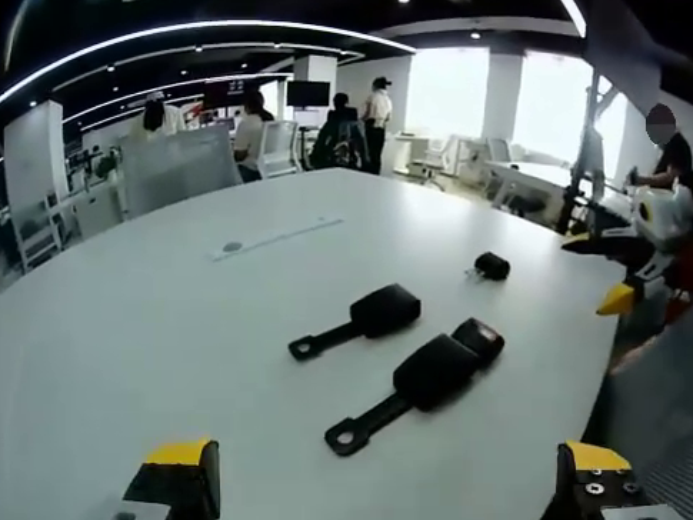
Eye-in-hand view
For the spot at (x=355, y=385) versus the spot at (x=437, y=306), the deeper object is the spot at (x=437, y=306).
The scene depth at the spot at (x=326, y=413) is 234 mm.
The segment joining the spot at (x=410, y=109) and the spot at (x=355, y=385) has a length of 5925 mm.
Along the camera's viewing axis, the spot at (x=377, y=177) is 1067 mm out.
The spot at (x=377, y=177) lies at a distance from the spot at (x=437, y=306) of about 783 mm.
In camera coordinates, the spot at (x=239, y=285) has a depth of 421 mm.
Checking the spot at (x=410, y=109) against the spot at (x=452, y=183), the one with less depth is the spot at (x=452, y=183).
Measured point to point, the spot at (x=452, y=183) and the spot at (x=326, y=413) are 4444 mm apart.
